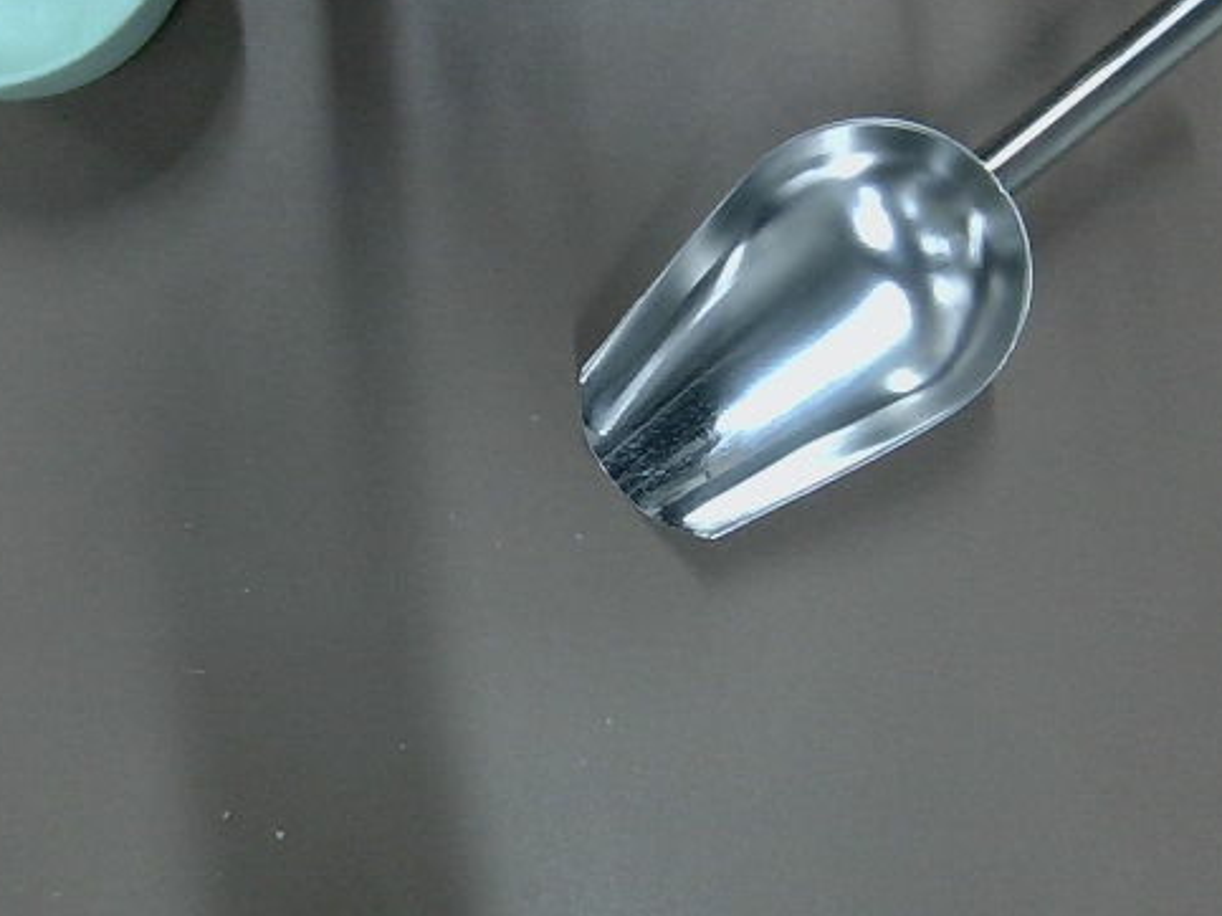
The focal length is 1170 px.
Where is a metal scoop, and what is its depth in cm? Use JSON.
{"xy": [841, 307], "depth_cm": 37.5}
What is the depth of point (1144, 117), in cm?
39.3
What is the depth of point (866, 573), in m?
0.392
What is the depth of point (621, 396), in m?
0.388
